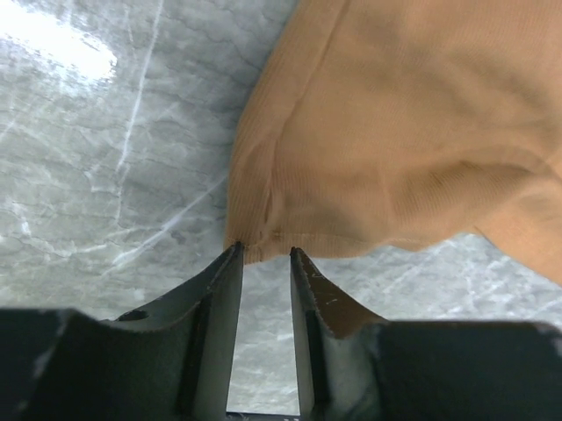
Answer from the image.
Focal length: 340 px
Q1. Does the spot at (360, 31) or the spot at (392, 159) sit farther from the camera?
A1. The spot at (392, 159)

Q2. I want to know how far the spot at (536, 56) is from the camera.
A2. 5.1 inches

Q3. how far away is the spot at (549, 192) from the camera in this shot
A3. 7.2 inches

